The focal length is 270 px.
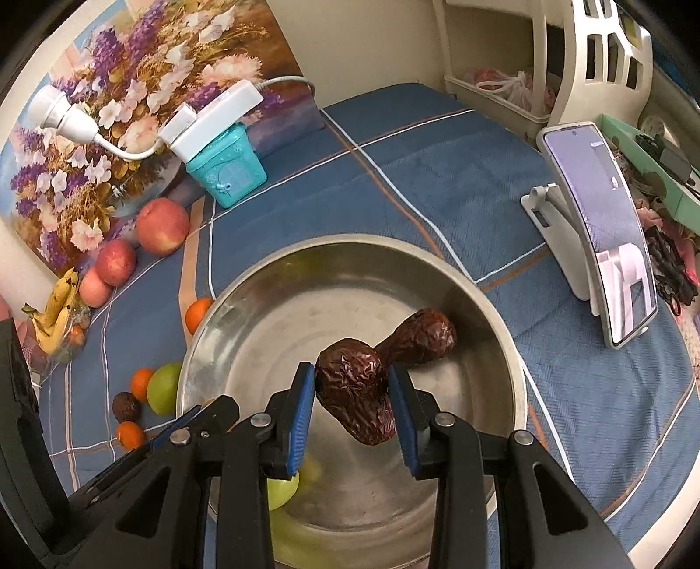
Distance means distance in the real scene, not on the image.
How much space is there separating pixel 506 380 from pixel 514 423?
2.4 centimetres

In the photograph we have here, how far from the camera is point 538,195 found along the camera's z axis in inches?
7.03

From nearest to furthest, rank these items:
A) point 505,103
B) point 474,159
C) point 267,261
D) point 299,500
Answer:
point 299,500, point 267,261, point 474,159, point 505,103

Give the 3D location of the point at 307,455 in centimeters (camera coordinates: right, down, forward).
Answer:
(-2.8, 10.5, 15.9)

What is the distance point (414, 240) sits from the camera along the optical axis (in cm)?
20.4

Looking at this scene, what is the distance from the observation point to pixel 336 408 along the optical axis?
0.372ft

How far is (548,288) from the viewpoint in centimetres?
16.1

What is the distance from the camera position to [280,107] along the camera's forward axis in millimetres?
289

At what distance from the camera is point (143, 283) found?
29.1 cm

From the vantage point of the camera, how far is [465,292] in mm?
146

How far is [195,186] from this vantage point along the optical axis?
1.079 feet

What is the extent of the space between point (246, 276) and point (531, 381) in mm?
218

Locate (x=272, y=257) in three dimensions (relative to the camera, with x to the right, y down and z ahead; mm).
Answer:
(-58, -33, 197)

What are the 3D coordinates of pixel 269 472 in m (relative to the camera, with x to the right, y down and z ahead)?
(-0.023, 0.049, 0.063)

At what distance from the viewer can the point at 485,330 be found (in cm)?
13.8

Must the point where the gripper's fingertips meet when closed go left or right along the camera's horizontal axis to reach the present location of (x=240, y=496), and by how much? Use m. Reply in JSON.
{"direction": "left", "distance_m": 0.026}

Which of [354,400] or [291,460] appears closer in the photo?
[291,460]

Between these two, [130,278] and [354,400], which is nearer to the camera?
[354,400]

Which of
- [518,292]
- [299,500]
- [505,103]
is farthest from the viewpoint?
[505,103]

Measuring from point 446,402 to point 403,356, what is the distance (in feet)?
0.137

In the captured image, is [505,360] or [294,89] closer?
[505,360]

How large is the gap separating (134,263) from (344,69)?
46.0 cm

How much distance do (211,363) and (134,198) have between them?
321mm

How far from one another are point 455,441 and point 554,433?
125 millimetres

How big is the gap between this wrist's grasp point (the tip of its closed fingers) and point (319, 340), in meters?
0.069

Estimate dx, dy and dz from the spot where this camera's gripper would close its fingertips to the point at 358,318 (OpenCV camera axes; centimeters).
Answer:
(0.6, -2.4, 6.3)

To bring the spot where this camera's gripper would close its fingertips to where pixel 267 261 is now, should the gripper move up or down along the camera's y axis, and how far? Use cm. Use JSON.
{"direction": "up", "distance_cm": 6.7}
